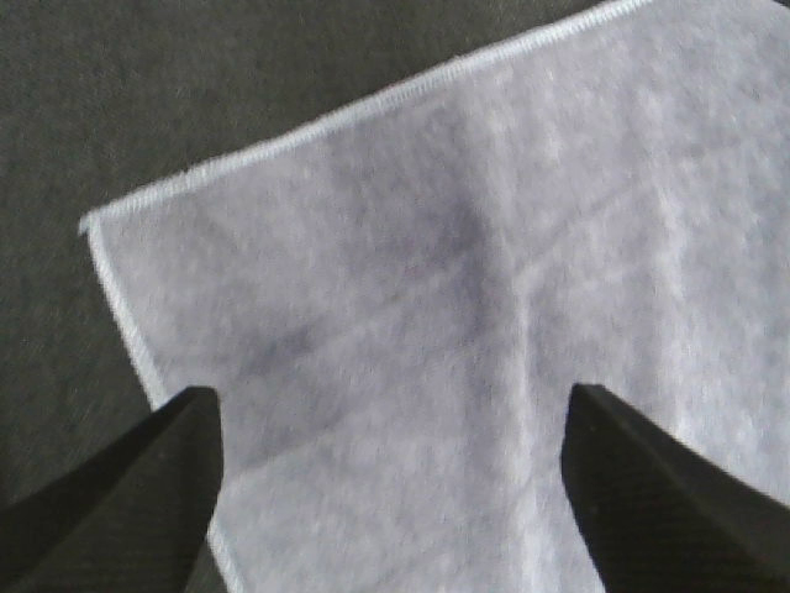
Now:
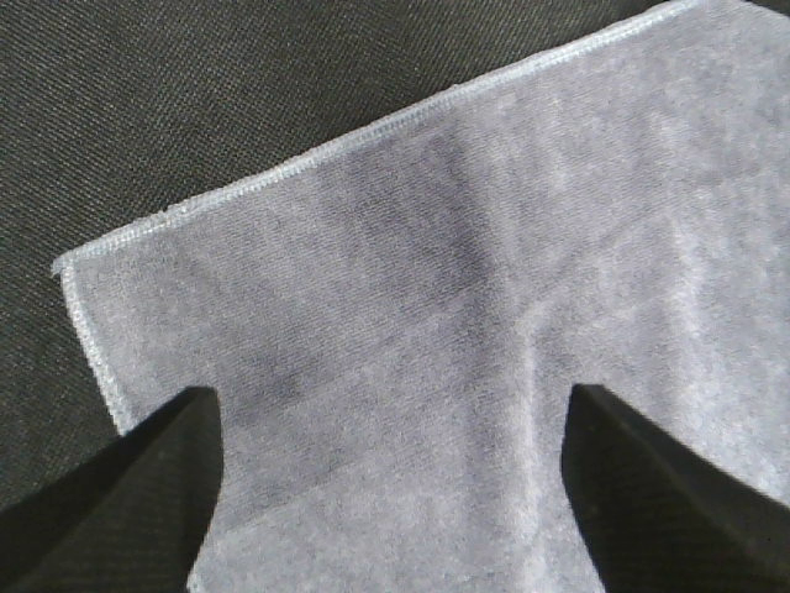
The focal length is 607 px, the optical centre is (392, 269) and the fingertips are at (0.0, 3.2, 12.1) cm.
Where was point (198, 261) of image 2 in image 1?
[216, 221]
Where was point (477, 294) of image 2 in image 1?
[476, 256]
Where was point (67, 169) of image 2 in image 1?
[93, 134]
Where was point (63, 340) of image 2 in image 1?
[90, 293]
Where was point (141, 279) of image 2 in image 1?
[163, 238]
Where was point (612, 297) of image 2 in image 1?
[602, 260]
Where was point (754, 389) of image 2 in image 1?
[734, 348]
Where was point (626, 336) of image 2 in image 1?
[614, 297]
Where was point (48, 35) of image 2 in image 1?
[75, 8]
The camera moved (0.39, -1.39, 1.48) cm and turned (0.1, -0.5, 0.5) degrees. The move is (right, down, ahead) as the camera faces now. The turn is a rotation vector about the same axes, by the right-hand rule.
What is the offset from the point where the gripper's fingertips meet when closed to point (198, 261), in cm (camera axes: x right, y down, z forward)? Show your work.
In image 1: (216, 221)
Lens distortion: small
Without the rotation = (216, 221) rotated by (-0.1, 0.5, -0.5) degrees = (221, 224)
Disparity in y = 224 - 261 = -37 px
Pixels from centre = 224 - 269 = -45 px
Depth = (focal length * move down - pixels from centre * move ahead) / disparity = (607 * (-1.39) - (-45) * 1.48) / (-37) = (-843.73 - (-66.6)) / (-37) = -777.13 / (-37) = 21.0 cm
Right of the camera = (x - centre x) * depth / focal length = (198 - 392) * 21.0 / 607 = -6.7 cm
Down from the camera = (y - centre y) * depth / focal length = (261 - 269) * 21.0 / 607 = -0.3 cm
Offset = (right, down, depth) - fingertips = (-6.7, -0.3, 21.0) - (0.0, 3.2, 12.1) = (-6.7, -3.5, 8.9) cm
Between the fingers? no
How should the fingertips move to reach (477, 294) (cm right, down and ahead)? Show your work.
In image 1: (476, 256)
Lens distortion: small
Without the rotation = (476, 256) rotated by (-0.1, 0.5, -0.5) degrees = (481, 256)
Disparity in y = 256 - 294 = -38 px
Pixels from centre = 256 - 269 = -13 px
Depth = (focal length * move down - pixels from centre * move ahead) / disparity = (607 * (-1.39) - (-13) * 1.48) / (-38) = (-843.73 - (-19.24)) / (-38) = -824.49 / (-38) = 21.7 cm
Right of the camera = (x - centre x) * depth / focal length = (477 - 392) * 21.7 / 607 = 3.0 cm
Down from the camera = (y - centre y) * depth / focal length = (294 - 269) * 21.7 / 607 = 0.9 cm
Offset = (right, down, depth) - fingertips = (3.0, 0.9, 21.7) - (0.0, 3.2, 12.1) = (3.0, -2.3, 9.6) cm
Between the fingers? no
